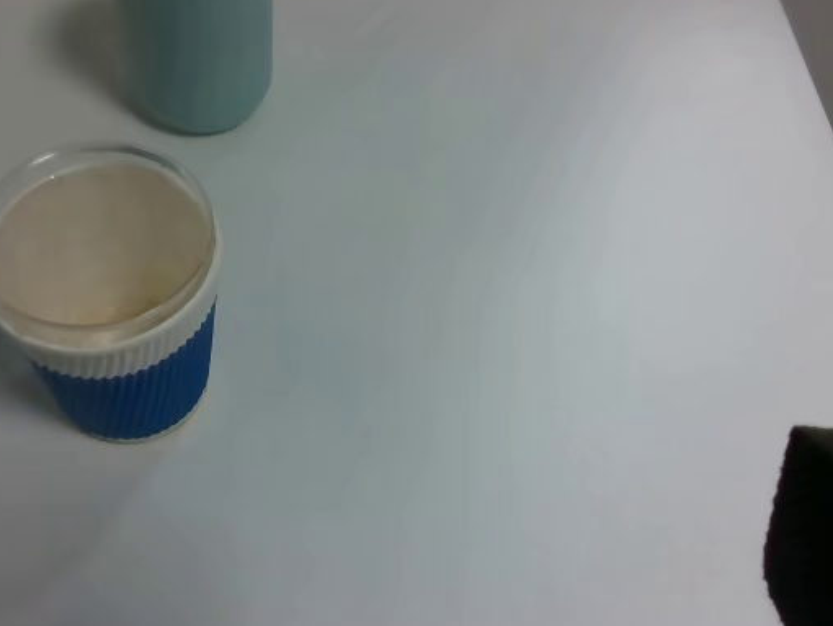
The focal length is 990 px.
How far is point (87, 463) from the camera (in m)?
0.356
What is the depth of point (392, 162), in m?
0.459
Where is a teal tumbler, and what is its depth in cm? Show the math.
Pixel: (190, 4)
Endpoints: (118, 12), (271, 12)
Size in pixels = 271 − 118 = 153 px
True size ≈ 6.4 cm
Depth = focal length × true size ÷ size in pixels = 990 × 6.4 ÷ 153 = 41.4 cm
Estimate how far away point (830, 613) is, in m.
0.112
